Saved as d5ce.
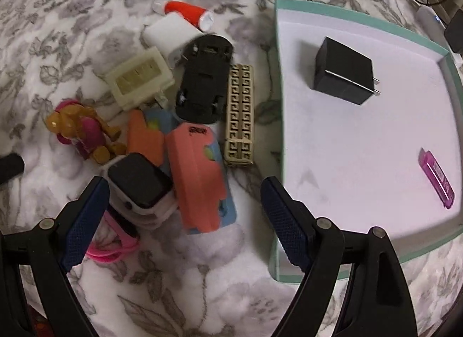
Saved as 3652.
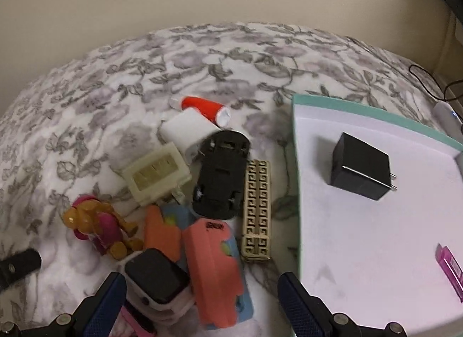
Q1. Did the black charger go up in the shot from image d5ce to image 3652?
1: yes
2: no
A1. 2

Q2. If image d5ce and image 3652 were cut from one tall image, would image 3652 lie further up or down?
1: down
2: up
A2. 2

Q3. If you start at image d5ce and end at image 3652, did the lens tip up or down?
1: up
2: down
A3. 1

